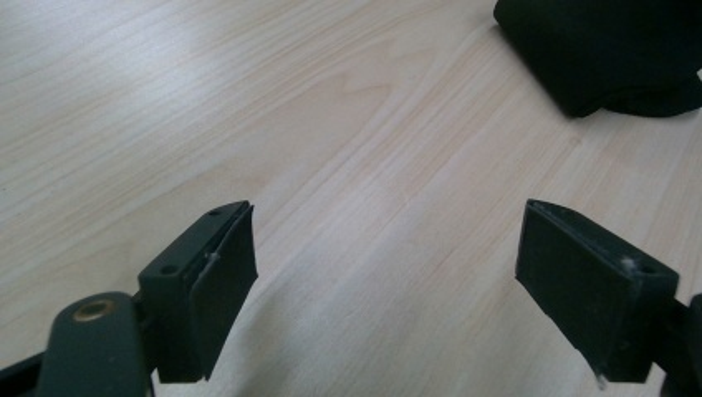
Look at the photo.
Estimate depth: the black cloth at <611, 50>. Round it.
Roughly 17 cm from the viewpoint.
When you look at this photo, can you tell me which of the two, the surface at <447, 172> or the surface at <437, 65>, is positioned farther away from the camera that took it?
Probably the surface at <437, 65>.
What's the z-distance of the surface at <174, 157> from the camera? Round it.
I'd estimate 15 cm.
Along the viewing direction, how far away is the surface at <499, 323>? Round it.
Somewhere near 13 cm.
